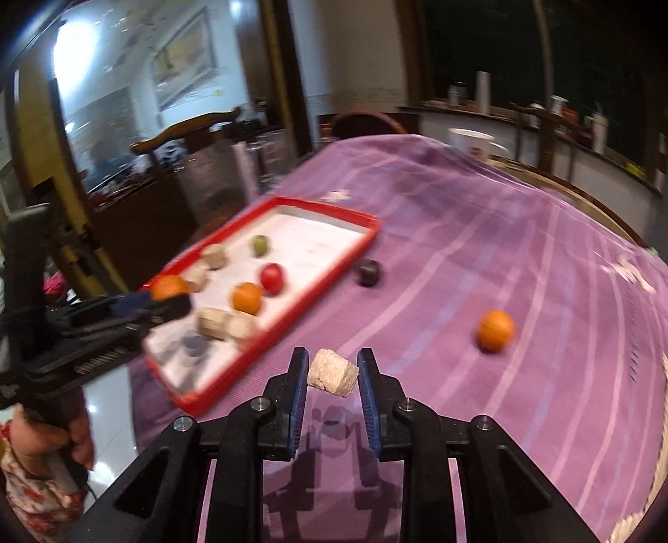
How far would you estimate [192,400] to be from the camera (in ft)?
0.524

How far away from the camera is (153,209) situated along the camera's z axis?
90.1cm

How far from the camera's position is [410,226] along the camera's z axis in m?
0.334

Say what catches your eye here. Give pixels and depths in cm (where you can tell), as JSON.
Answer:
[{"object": "beige chunk", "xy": [332, 372], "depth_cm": 11.6}, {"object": "tray", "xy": [368, 233]}, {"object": "dark plum", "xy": [368, 272], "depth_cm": 25.7}, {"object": "purple striped cloth", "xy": [479, 250], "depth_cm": 28.3}, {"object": "small orange", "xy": [495, 329], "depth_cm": 17.4}]

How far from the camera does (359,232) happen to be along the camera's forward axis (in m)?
0.336

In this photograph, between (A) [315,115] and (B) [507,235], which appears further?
(A) [315,115]

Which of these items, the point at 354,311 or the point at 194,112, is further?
the point at 194,112

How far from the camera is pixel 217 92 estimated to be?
3.451 feet

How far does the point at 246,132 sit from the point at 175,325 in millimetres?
1359

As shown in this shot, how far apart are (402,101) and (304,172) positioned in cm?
133.1

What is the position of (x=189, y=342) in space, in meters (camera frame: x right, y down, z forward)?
(-0.147, 0.056, 0.236)

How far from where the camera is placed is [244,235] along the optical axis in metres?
0.382

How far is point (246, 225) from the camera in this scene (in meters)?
0.381

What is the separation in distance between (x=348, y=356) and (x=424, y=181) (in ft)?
1.276

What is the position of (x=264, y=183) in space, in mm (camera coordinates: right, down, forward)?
(-170, -271, 609)

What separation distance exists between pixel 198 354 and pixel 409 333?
0.202 m

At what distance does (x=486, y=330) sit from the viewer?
18.0 centimetres

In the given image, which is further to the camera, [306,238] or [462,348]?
[306,238]
